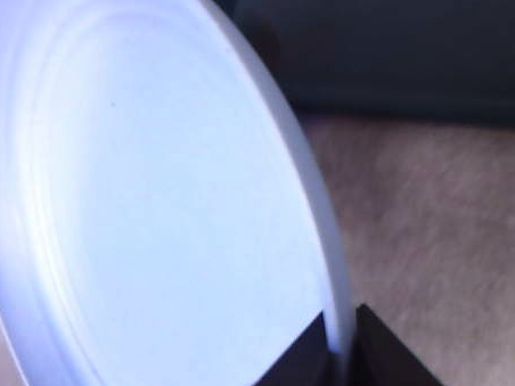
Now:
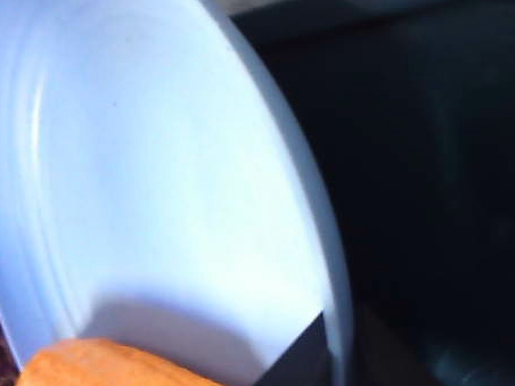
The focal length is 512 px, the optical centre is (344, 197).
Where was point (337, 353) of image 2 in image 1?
moved
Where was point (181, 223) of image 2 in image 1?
out of view
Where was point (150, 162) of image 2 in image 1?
out of view
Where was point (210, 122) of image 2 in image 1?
out of view
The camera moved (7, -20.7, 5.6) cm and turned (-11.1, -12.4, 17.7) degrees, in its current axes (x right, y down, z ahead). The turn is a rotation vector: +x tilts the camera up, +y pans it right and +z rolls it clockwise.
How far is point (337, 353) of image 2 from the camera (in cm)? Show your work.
Match in image 1: it moved, so can't triangulate
Depth ≈ 9.9 cm
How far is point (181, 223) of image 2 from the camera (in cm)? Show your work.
Match in image 1: out of view, so can't triangulate
Depth ≈ 16.2 cm
